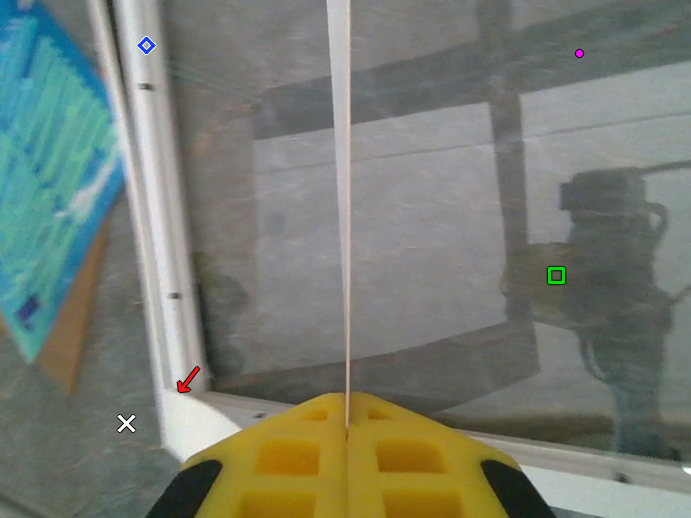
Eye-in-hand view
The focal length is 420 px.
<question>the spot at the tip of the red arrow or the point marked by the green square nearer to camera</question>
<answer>the point marked by the green square</answer>
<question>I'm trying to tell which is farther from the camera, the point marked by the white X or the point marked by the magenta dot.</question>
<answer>the point marked by the white X</answer>
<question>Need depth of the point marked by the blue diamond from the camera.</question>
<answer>10.8 inches</answer>
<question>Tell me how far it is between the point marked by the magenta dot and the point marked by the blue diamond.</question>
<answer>10.1 inches</answer>
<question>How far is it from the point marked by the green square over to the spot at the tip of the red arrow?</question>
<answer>10.0 inches</answer>
